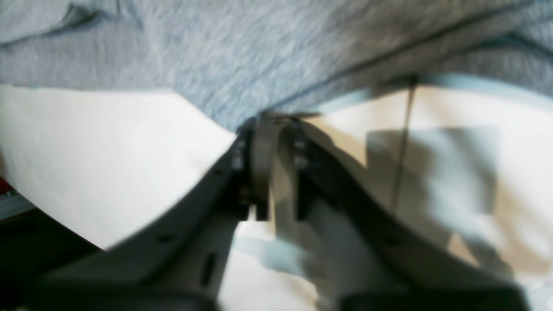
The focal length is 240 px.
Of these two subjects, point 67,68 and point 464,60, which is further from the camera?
point 67,68

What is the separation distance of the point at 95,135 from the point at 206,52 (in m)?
0.162

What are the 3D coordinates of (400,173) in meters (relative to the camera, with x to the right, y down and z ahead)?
(0.048, 0.007, 0.094)

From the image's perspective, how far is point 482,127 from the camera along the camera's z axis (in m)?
0.078

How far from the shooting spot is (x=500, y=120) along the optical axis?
2.94 inches

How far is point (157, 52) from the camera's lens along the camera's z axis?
4.99 inches

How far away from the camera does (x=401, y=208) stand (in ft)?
0.316

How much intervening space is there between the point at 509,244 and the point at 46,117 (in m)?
0.378

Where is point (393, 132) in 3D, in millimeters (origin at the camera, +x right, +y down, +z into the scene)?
(45, -9, 91)

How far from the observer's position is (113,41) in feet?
0.512

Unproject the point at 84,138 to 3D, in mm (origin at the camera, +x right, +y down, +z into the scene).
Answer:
(-180, -16, 219)

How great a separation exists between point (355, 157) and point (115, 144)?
19.3 centimetres

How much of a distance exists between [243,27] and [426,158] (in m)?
0.091

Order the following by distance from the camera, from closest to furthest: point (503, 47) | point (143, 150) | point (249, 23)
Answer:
point (503, 47) < point (249, 23) < point (143, 150)

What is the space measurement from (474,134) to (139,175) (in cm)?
20.8

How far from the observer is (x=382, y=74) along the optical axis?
0.086 m

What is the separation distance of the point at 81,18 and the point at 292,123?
178 millimetres

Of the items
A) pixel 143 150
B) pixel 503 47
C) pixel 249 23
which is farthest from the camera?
pixel 143 150

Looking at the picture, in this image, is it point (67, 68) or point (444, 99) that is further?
point (67, 68)

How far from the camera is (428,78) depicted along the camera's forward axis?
3.20 inches

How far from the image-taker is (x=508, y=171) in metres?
0.077

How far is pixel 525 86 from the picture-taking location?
70 mm
